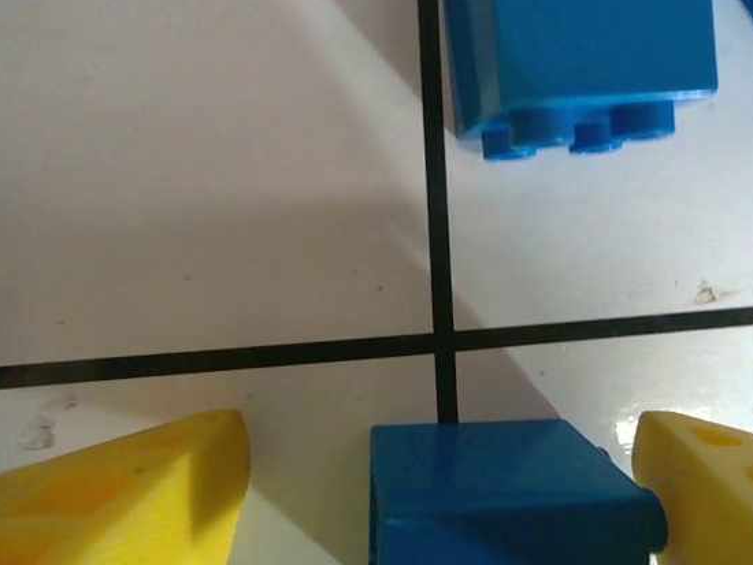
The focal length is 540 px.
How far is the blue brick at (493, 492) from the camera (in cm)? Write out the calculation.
Actual span ≈ 3.7 cm
Edges: (371, 492), (649, 492)
Span in the image = 649 − 371 = 278 px
Distance = focal length × actual span / span in the image = 540 × 3.7 / 278 = 7.2 cm
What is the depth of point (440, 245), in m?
0.101
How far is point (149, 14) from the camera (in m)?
0.093
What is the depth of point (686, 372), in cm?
10.9
